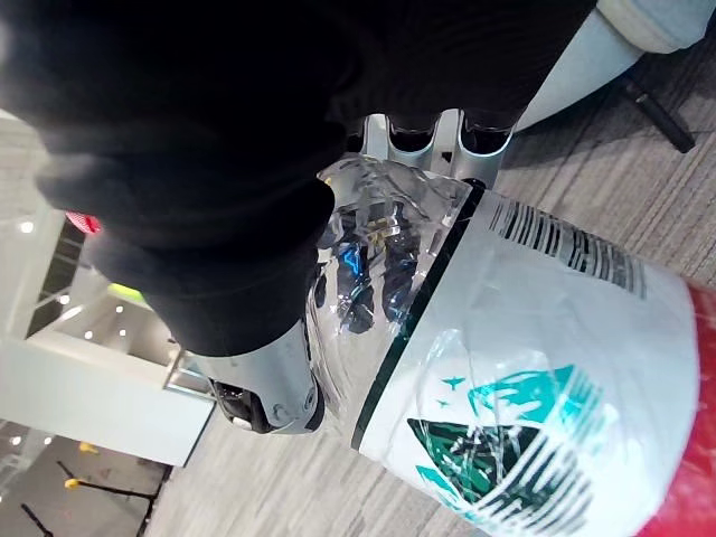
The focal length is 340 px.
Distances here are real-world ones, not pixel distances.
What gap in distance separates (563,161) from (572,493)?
767 mm

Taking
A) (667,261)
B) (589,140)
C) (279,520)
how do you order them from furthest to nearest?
(279,520), (589,140), (667,261)

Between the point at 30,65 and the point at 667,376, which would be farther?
the point at 667,376

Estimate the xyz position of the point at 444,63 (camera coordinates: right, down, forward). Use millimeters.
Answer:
(16, -35, 54)

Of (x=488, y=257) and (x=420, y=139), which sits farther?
(x=420, y=139)

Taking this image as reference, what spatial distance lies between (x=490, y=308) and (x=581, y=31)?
47.5 cm

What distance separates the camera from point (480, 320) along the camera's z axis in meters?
0.077

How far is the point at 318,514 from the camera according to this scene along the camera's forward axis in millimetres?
906

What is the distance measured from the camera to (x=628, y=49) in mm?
383

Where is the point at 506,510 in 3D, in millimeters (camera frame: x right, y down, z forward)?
(34, 50, 72)

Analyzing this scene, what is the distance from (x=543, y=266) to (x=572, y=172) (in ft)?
2.316

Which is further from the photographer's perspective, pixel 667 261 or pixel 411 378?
pixel 667 261

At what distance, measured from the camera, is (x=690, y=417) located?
61mm

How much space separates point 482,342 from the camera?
0.245 feet

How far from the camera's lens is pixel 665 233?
0.441 meters

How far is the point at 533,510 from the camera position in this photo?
7.0cm

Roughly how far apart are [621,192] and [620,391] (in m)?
0.613

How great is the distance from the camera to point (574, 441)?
6.6 cm

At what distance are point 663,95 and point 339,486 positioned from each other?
102.2cm

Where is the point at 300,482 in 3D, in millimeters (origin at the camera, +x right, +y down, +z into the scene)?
(-150, 641, 1061)

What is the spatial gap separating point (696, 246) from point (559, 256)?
0.495 m

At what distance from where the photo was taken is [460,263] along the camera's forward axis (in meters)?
0.080

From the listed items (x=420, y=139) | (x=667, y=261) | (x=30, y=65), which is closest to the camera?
(x=30, y=65)
